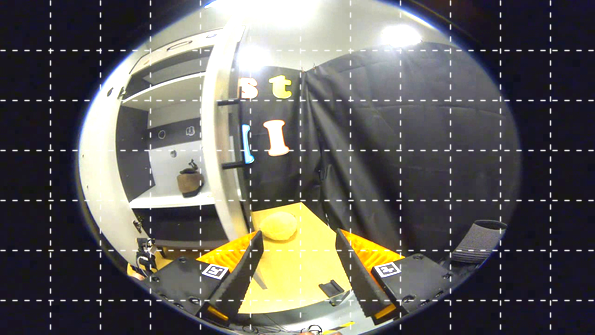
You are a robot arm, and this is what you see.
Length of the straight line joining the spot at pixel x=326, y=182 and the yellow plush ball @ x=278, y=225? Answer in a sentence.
The vector from the spot at pixel x=326, y=182 to the yellow plush ball @ x=278, y=225 has a length of 60.6 cm.
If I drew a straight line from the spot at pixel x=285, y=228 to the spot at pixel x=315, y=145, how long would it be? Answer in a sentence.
Measured in 3D, the distance from the spot at pixel x=285, y=228 to the spot at pixel x=315, y=145 is 76.3 cm.
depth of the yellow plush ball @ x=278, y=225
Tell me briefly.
The yellow plush ball @ x=278, y=225 sits 62.0 cm from the camera.
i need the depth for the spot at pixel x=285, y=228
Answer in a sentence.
Relative to the camera, the spot at pixel x=285, y=228 sits at a depth of 61.6 cm.
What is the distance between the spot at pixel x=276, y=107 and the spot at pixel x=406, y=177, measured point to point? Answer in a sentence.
Between the spot at pixel x=276, y=107 and the spot at pixel x=406, y=177, the distance is 104.9 cm.
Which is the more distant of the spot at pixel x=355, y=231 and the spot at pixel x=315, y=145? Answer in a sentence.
As for the spot at pixel x=355, y=231 and the spot at pixel x=315, y=145, the farther away is the spot at pixel x=315, y=145.
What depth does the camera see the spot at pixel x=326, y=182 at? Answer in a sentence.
The range from the camera to the spot at pixel x=326, y=182 is 111.2 cm.
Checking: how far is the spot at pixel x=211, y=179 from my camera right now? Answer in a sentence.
From the viewpoint of this photo, the spot at pixel x=211, y=179 is 14.8 cm away.
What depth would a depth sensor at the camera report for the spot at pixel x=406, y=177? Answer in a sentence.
The spot at pixel x=406, y=177 has a depth from the camera of 58.9 cm.
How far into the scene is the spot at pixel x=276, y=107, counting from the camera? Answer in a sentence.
In camera coordinates, the spot at pixel x=276, y=107 has a depth of 107.1 cm.
